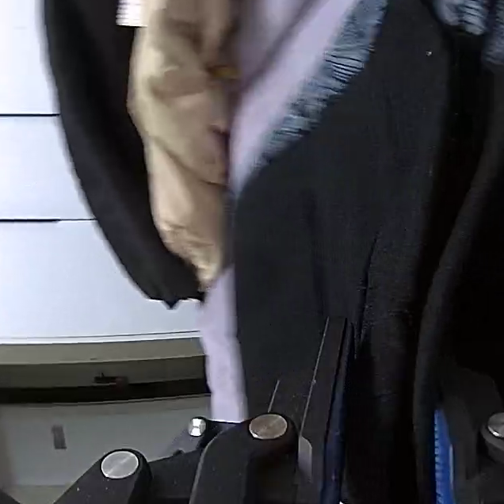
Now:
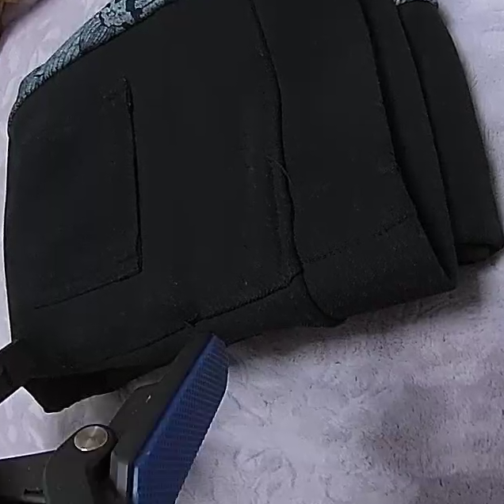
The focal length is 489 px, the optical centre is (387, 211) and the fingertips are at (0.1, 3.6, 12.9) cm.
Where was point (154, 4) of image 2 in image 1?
[317, 107]
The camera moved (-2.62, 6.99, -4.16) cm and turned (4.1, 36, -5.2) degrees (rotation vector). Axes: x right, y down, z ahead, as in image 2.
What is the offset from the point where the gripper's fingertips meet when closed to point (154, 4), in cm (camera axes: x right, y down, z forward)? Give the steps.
In image 1: (317, 107)
Lens distortion: too large to triangulate
Depth ≈ 20.3 cm
Right of the camera ≈ -11.3 cm
Down from the camera ≈ -10.1 cm
Offset = (right, down, depth) − fingertips = (-11.3, -10.1, 20.3) − (0.1, 3.6, 12.9) = (-11.4, -13.7, 7.4) cm
Would closing now pinch that exact spot? no
